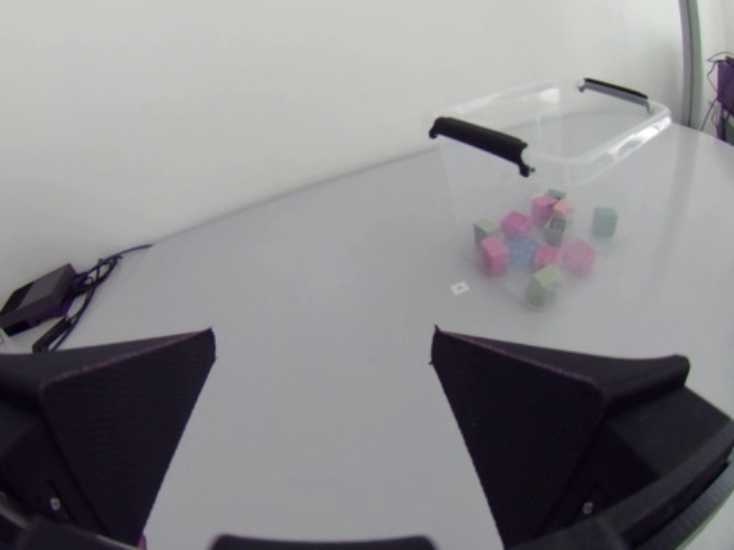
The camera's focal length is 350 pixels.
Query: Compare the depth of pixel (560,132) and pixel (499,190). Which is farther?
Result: pixel (560,132)
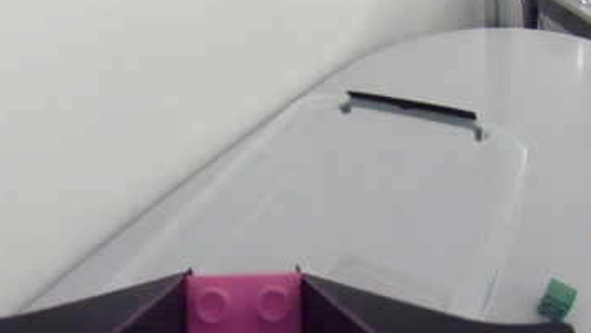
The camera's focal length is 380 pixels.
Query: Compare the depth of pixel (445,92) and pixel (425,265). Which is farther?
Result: pixel (445,92)
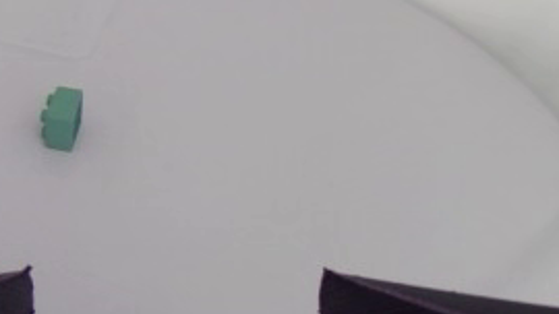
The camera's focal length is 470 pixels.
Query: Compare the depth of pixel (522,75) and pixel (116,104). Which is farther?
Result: pixel (522,75)
